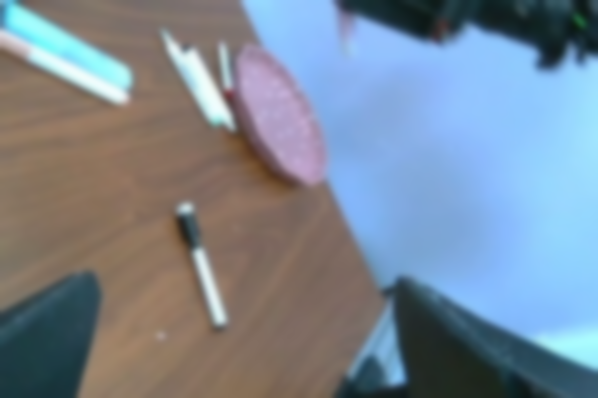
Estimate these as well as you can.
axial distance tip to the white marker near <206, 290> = 167 mm
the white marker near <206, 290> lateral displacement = 48 mm to the left
